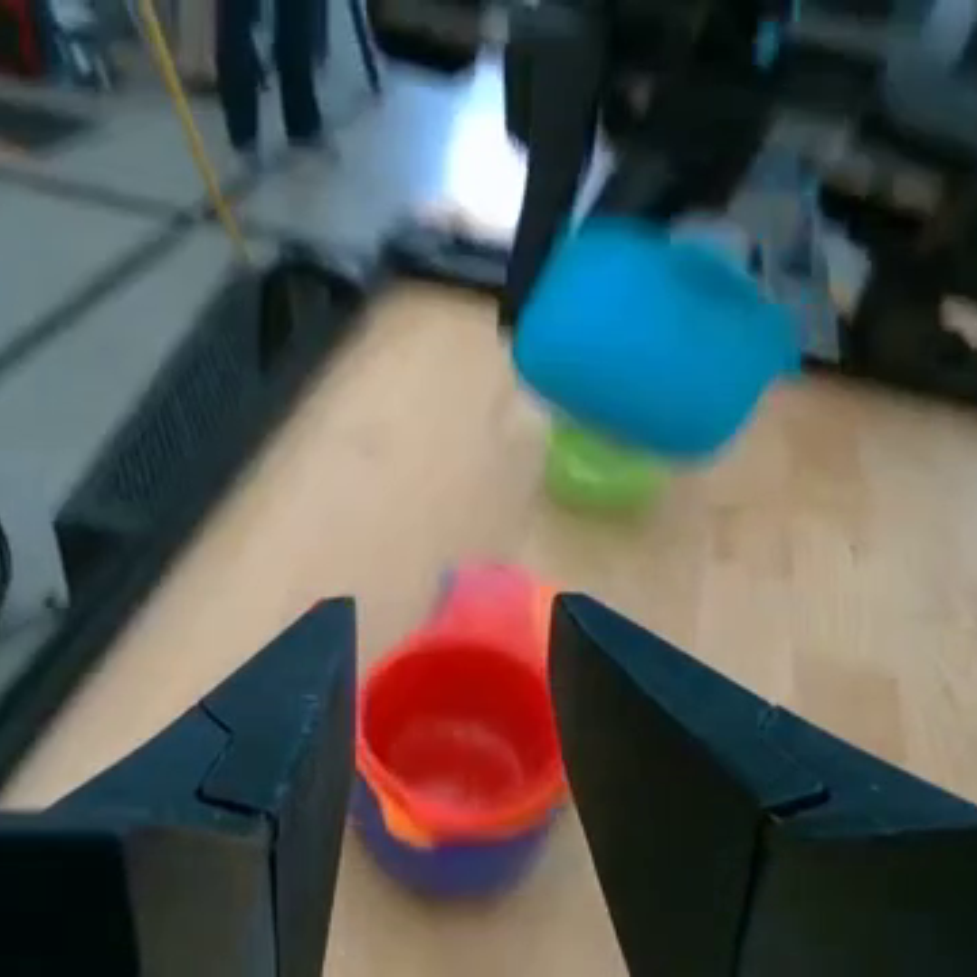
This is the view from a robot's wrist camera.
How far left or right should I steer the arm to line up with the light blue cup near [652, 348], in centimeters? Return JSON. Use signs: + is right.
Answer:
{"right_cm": 5.8}
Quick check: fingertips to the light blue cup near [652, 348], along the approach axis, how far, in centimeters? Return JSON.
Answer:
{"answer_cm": 11.8}
